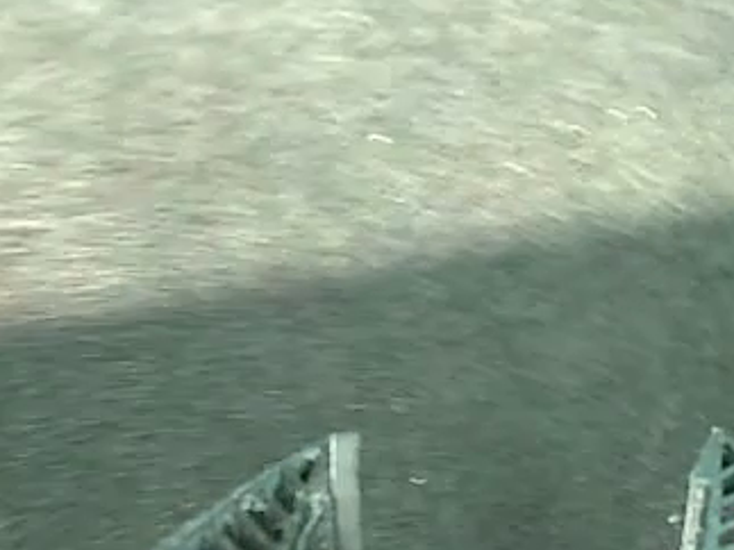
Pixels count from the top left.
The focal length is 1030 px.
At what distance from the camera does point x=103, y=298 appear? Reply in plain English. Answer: About 18.3 cm from the camera.
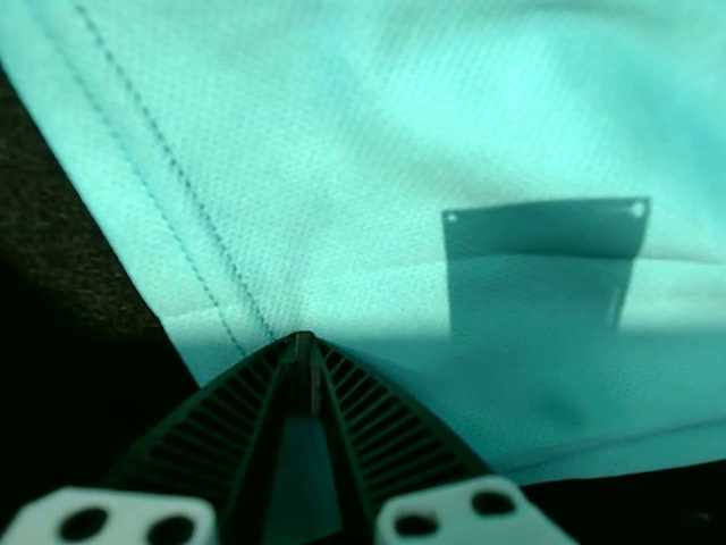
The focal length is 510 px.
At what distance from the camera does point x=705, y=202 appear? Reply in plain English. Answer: About 12.4 cm from the camera.
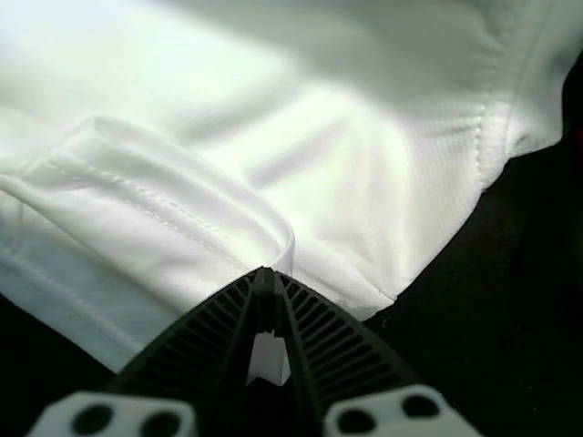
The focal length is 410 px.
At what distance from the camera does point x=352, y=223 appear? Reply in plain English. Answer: About 15.7 cm from the camera.
